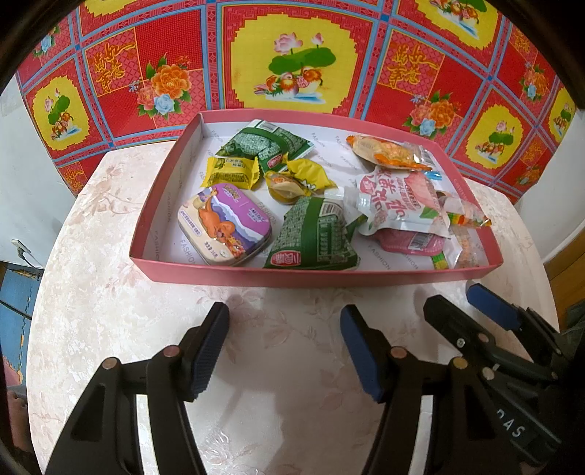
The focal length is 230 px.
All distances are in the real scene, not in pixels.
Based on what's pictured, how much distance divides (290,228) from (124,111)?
0.232 meters

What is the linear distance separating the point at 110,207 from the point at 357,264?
20.8 centimetres

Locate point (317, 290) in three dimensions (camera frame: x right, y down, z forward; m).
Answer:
(0.021, 0.026, 0.137)

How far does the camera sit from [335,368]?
0.113 meters

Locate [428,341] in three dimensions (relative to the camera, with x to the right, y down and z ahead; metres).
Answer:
(0.102, 0.065, 0.123)

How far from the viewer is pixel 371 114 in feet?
0.646

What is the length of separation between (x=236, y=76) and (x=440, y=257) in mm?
240

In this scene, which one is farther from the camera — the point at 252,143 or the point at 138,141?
the point at 138,141

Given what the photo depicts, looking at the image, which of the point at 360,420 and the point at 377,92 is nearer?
the point at 360,420

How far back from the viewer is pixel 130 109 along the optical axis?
16.6 centimetres

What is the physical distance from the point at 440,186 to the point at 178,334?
29.3 cm

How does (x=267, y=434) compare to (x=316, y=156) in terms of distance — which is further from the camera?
(x=316, y=156)

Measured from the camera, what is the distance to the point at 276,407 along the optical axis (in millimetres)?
100

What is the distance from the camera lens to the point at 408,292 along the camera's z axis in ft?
0.463

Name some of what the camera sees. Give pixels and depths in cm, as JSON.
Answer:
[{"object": "pink tray", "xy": [329, 280], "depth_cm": 11.9}]

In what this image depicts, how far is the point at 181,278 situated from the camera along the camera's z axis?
12.2cm

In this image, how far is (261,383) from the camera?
106 mm

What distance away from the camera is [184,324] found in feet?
0.389
